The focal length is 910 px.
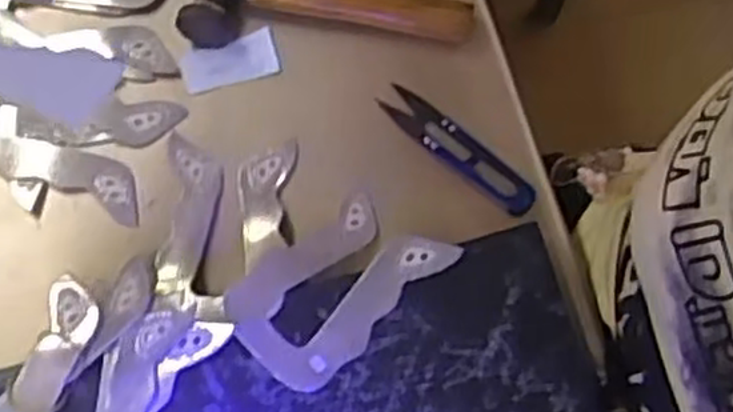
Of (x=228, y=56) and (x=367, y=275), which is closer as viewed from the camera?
(x=367, y=275)

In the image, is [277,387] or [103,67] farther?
[277,387]

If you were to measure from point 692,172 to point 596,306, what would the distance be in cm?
20.3

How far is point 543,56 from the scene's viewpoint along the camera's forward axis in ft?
3.88

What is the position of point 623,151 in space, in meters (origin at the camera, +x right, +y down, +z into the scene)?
(0.153, -0.033, 0.542)

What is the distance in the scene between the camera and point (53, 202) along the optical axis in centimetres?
48.7

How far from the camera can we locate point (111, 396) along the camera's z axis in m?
0.43

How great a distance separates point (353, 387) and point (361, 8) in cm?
21.1

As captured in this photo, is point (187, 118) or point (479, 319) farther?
point (187, 118)

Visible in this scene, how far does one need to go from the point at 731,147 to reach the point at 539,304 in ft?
0.61

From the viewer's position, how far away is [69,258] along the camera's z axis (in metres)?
0.48

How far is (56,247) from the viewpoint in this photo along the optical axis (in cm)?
48.2

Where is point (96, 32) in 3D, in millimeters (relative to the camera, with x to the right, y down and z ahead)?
(-151, -97, 514)

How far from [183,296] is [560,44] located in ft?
2.74

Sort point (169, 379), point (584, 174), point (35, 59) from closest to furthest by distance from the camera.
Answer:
1. point (35, 59)
2. point (169, 379)
3. point (584, 174)

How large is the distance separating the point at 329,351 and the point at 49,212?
0.17 m

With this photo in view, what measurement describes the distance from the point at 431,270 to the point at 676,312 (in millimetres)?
168

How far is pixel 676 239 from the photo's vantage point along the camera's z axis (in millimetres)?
303

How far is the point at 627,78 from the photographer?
3.863 ft

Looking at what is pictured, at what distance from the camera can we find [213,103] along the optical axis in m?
0.51

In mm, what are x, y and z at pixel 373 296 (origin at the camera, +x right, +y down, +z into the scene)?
(4, 45, 455)

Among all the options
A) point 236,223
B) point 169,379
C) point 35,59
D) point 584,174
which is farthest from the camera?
point 584,174

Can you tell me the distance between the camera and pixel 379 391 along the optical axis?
44.5cm
